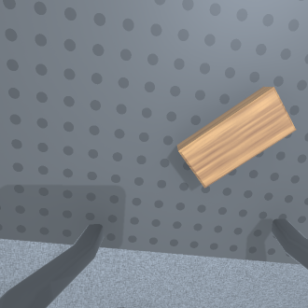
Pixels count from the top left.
What depth does the camera see the block near (236, 136) at? A rough figure will do. Answer: 5 inches
What depth does the camera see the spot at (205, 63) at? A rough figure will do. Answer: 5 inches
What depth does the camera see the spot at (168, 187) at? A rough figure will do. Answer: 6 inches
What depth does the camera see the spot at (126, 15) at? A rough figure will do. Answer: 5 inches
What depth does the camera see the spot at (247, 41) at? A rough figure will do. Answer: 5 inches
What depth does the camera see the spot at (304, 66) at? A rough figure will do. Answer: 5 inches
Q: distance between the block near (236, 136) and the spot at (126, 15)? A rough figure will do. Answer: 3 inches
